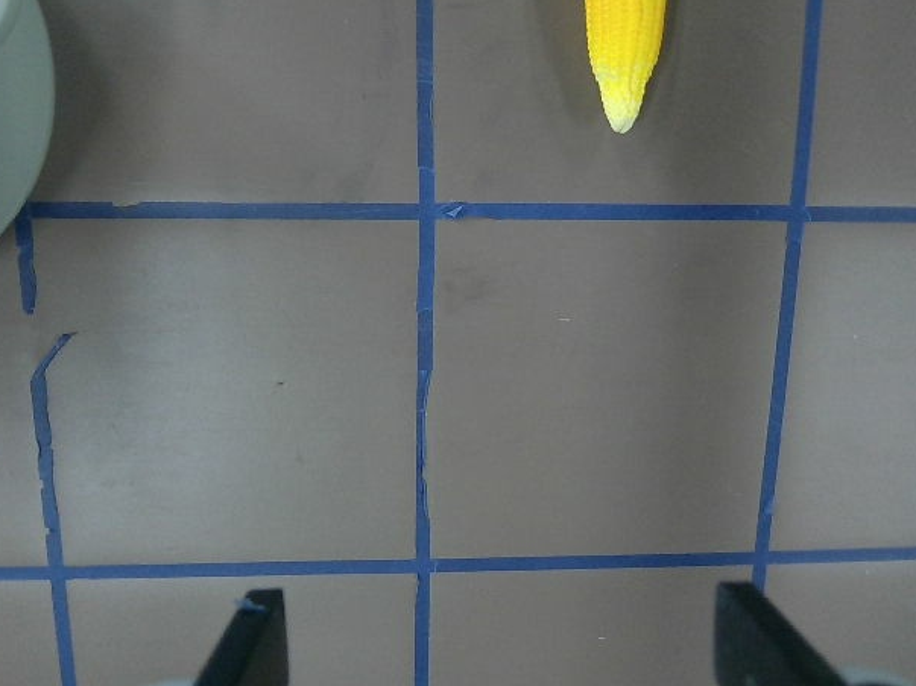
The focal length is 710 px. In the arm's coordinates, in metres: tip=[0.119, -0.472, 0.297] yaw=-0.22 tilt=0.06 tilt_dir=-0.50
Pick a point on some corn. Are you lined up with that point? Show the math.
Corn: at (625, 11)
Where the gripper would land: (438, 377)
Error right in the picture: about 0.104 m
Error up in the picture: about 0.208 m
Picture right, in the arm's axes = (cos(yaw), sin(yaw)) = (cos(-0.22), sin(-0.22)) = (0.976, -0.218)
Picture up, in the arm's axes = (-sin(yaw), cos(yaw)) = (0.218, 0.976)
Move = error right * picture right + error up * picture up = 0.104 * (0.976, -0.218) + 0.208 * (0.218, 0.976) = (0.147, 0.180) m
New position = tip + move = (0.119, -0.472) + (0.147, 0.180) = (0.266, -0.292) m
Distance to move = sqrt(0.147^2 + 0.180^2) = 0.232 m
Lined up (within 0.02 m)? 0.232 >= 0.02, so no
